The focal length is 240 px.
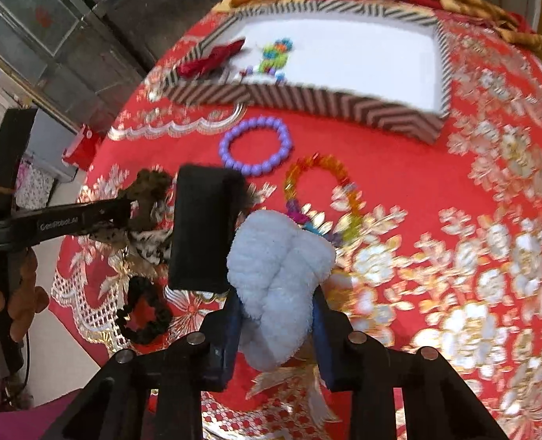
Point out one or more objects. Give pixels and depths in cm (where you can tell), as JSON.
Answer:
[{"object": "multicoloured bead bracelet", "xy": [321, 187]}, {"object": "striped box", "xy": [307, 103], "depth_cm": 20.0}, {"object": "red bow", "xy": [213, 57], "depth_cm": 26.7}, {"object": "purple bead bracelet", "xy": [256, 145]}, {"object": "fluffy pale blue scrunchie", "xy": [278, 261], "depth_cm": 11.2}]

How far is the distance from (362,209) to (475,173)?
111 millimetres

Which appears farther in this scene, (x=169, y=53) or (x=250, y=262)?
(x=169, y=53)

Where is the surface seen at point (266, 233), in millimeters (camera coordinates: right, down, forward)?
(-2, 7, 117)

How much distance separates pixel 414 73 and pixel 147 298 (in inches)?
13.72

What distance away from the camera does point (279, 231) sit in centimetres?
11.9

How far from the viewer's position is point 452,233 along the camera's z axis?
14.0 centimetres

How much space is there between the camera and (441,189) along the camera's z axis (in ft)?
0.502

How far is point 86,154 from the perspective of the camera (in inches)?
71.33

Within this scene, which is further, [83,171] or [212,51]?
[83,171]

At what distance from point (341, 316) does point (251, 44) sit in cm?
37.5

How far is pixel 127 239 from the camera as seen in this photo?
0.683ft

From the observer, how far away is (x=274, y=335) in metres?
0.103

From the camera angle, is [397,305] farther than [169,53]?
No

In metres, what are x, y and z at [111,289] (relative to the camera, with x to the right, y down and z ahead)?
(-0.177, 0.075, 0.218)

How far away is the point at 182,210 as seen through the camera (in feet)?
0.525

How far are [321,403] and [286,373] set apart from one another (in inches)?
1.33

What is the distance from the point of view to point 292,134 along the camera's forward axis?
21.0cm
